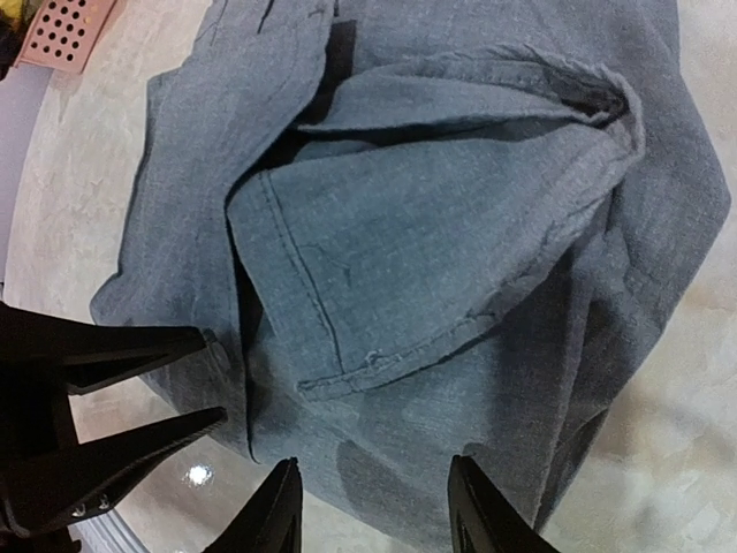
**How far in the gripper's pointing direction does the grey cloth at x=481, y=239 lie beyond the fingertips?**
Around 31 millimeters

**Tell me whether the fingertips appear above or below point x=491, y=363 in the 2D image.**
Below

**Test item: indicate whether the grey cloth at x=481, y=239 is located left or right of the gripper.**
Right

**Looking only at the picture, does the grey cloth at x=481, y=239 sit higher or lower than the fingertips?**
Higher

